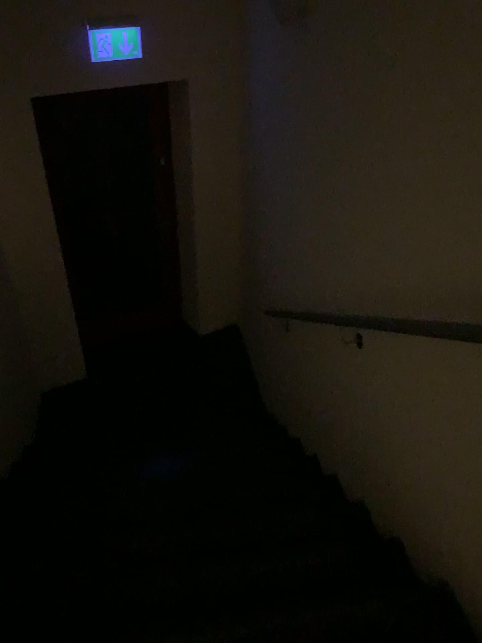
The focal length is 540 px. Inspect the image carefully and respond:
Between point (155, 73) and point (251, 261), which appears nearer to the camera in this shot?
point (155, 73)

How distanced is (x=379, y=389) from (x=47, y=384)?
275 cm

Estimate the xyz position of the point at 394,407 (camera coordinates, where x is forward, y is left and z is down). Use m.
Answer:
(1.77, -0.51, 0.30)

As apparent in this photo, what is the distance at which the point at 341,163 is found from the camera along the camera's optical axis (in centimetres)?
200

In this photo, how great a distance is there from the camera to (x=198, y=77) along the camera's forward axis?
3584 millimetres

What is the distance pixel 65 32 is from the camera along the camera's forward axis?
299cm

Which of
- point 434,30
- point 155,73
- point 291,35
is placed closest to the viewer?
point 434,30

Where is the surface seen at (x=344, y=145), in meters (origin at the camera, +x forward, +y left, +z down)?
(1.95, -0.38, -0.62)

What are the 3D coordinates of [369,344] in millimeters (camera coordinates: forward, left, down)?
(1956, -472, 108)

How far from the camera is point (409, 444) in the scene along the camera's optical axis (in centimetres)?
168

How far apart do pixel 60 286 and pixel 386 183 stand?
2708 millimetres

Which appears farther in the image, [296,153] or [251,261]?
[251,261]

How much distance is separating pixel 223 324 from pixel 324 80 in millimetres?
2977

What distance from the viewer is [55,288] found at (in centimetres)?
373

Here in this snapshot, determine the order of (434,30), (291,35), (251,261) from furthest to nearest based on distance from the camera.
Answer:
(251,261)
(291,35)
(434,30)

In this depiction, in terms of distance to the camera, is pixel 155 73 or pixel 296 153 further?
pixel 155 73

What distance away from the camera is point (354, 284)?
6.62 ft

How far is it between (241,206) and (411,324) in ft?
8.41

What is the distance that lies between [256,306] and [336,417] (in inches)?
66.0

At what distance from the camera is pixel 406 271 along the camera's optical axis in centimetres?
158

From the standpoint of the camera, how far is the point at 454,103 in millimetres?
1243

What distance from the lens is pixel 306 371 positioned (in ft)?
9.06

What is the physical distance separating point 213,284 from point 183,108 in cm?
145
